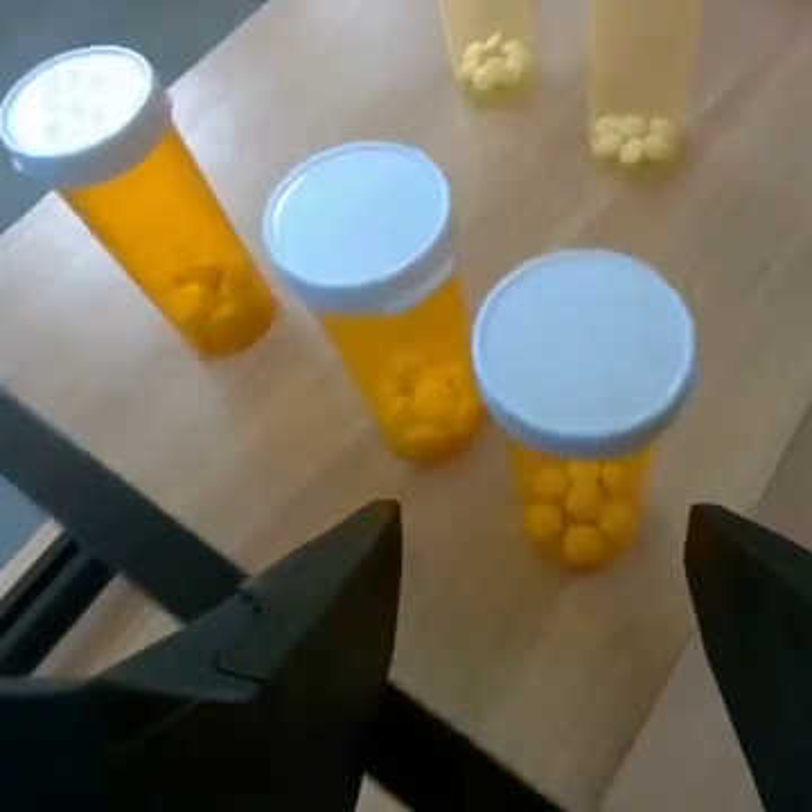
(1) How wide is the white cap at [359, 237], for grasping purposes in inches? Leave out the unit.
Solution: 1
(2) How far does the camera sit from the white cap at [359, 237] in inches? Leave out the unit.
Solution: 4
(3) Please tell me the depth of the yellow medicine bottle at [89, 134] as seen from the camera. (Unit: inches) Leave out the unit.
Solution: 4
